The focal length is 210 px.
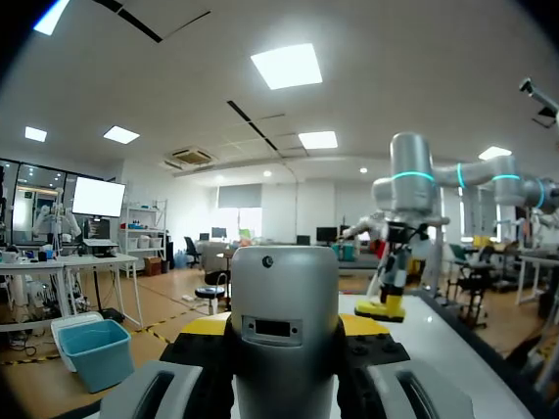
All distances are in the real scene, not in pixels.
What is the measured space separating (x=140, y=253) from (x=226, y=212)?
8.702ft

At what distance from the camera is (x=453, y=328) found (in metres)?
0.337

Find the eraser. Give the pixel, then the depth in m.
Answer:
[386,302], 0.331 m

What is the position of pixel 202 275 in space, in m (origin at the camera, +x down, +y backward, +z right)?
(1.453, -4.266, -1.753)

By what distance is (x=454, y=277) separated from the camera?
6.616ft

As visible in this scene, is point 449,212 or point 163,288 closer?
point 163,288

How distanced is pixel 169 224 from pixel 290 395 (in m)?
5.740

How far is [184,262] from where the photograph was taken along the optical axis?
501.4 centimetres

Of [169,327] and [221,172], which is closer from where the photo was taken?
[169,327]

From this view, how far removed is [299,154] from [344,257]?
104.71 inches

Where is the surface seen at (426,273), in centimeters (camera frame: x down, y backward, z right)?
(73.1, -192.9, 174.5)

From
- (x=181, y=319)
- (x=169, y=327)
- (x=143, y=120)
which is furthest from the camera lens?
(x=143, y=120)

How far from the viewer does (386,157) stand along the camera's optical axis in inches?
145.98

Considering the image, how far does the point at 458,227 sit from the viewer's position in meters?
4.026

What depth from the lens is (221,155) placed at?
13.721ft

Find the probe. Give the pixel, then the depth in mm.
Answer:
[284, 356], 66 mm

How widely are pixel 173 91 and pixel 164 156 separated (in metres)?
2.342

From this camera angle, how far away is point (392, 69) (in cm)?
152.9

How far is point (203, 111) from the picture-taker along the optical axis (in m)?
2.518
